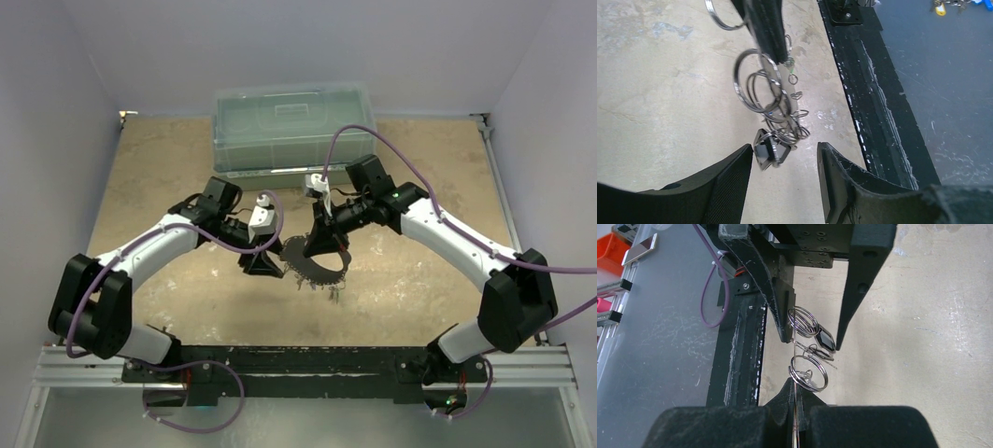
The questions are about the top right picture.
**Question:** In which direction and by how much should the end effector translate sideways to align with the black rail at x=877, y=117 (mm)? Positive means right.
**Answer:** +140

**Question:** If the hand keeps moving straight where it points, how far until the fingertips are level with the black rail at x=877, y=117 (mm)?
**Answer:** 136

